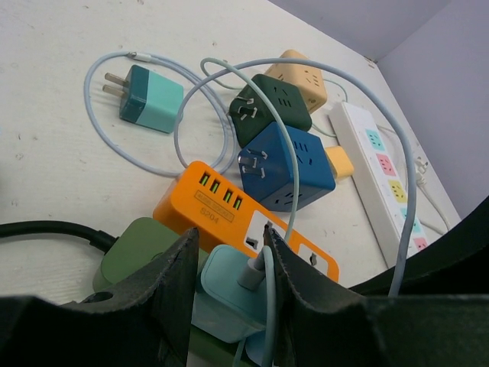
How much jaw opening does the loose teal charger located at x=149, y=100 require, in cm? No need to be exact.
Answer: 4 centimeters
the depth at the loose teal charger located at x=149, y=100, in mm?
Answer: 224 millimeters
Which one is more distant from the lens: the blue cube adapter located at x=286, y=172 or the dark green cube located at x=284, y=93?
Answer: the dark green cube
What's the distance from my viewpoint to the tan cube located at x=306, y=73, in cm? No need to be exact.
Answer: 34 centimeters
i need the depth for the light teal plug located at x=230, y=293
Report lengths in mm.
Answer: 125 millimeters
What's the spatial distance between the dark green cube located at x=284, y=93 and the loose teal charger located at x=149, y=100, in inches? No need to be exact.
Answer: 5 inches
